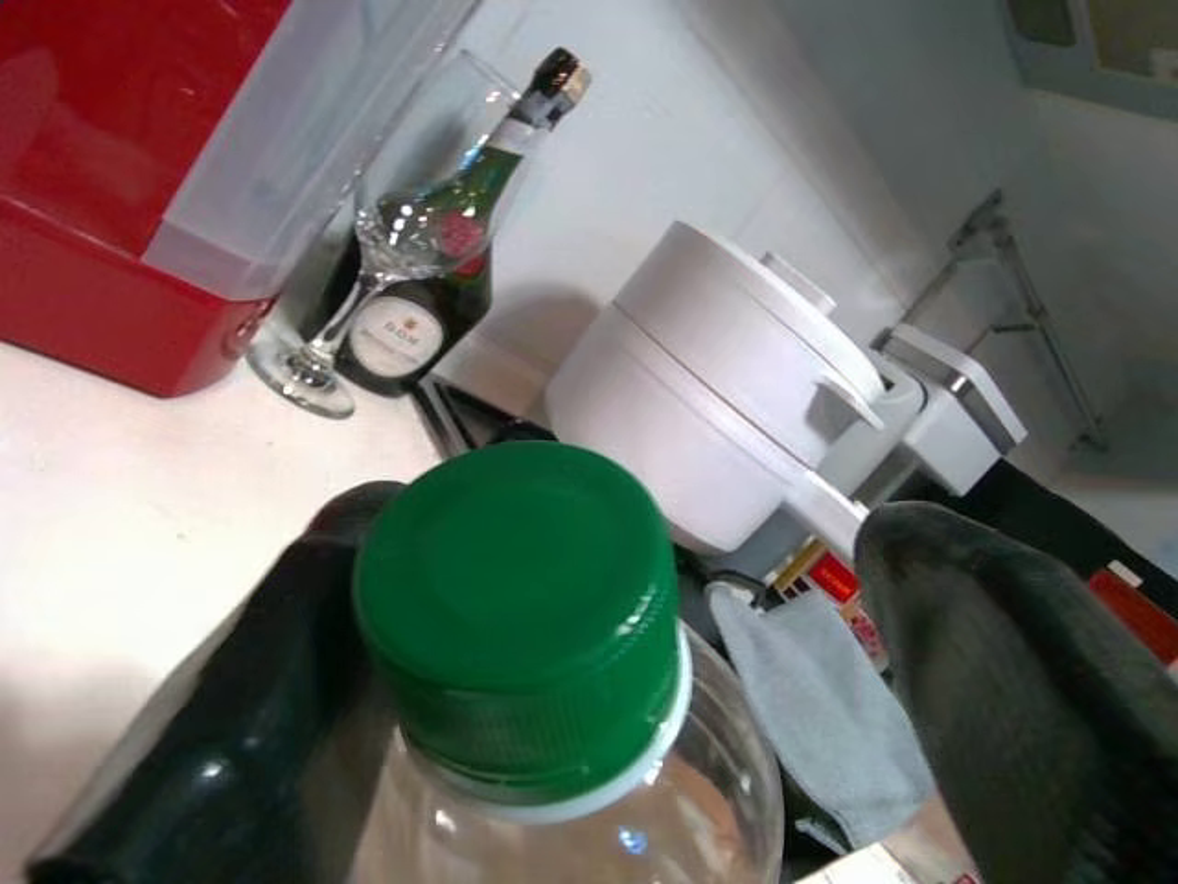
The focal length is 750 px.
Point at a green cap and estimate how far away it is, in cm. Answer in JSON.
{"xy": [518, 597], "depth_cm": 6.2}
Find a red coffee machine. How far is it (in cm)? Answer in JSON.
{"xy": [186, 139], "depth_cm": 27.0}
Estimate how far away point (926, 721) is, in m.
0.083
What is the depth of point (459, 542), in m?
0.067
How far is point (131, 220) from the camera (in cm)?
27.6
